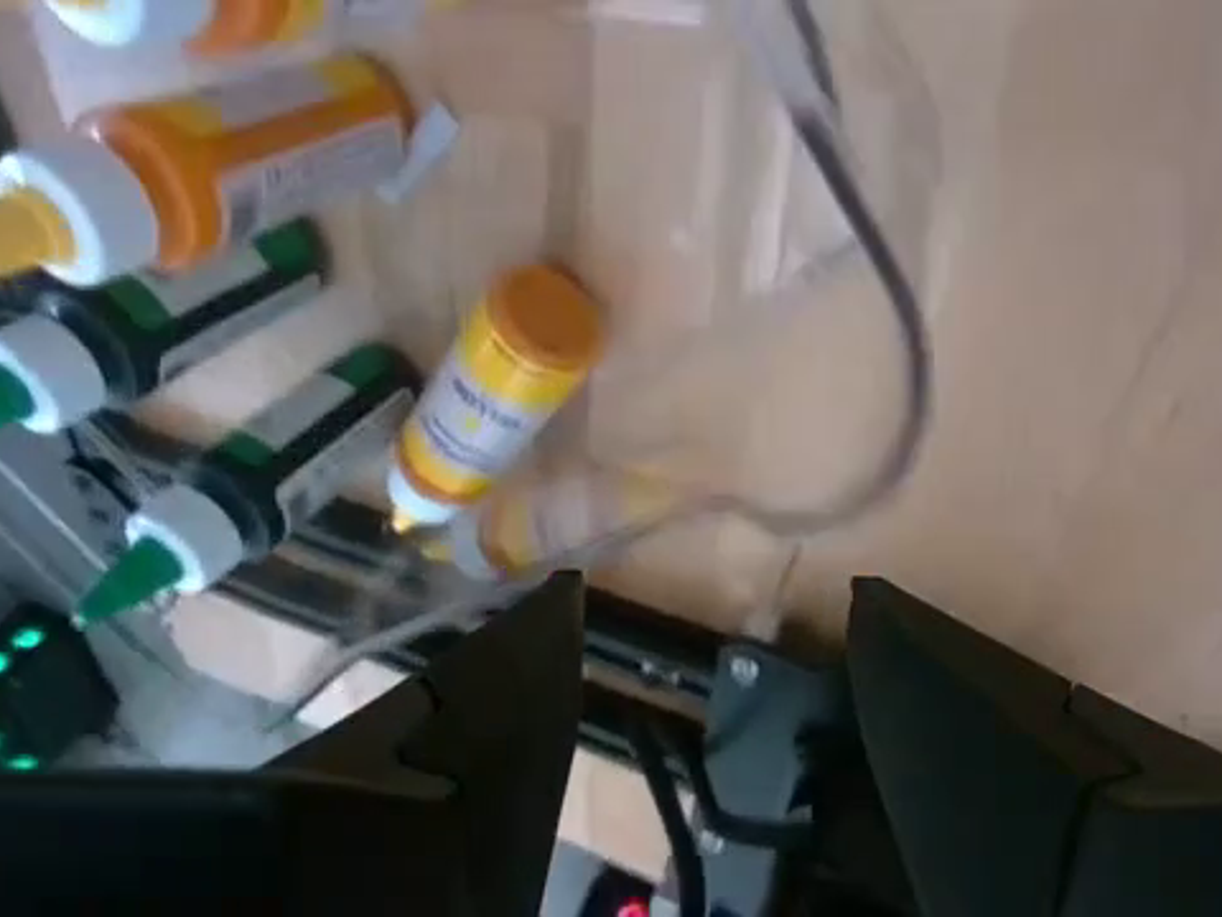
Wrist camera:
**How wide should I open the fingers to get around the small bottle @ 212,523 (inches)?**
Maybe 1.3 inches.

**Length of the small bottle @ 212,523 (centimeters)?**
It's 12.5 centimeters long.

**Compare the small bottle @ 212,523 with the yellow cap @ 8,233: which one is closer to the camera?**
The yellow cap is in front.

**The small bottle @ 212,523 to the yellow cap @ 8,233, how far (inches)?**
They're about 3.5 inches apart.

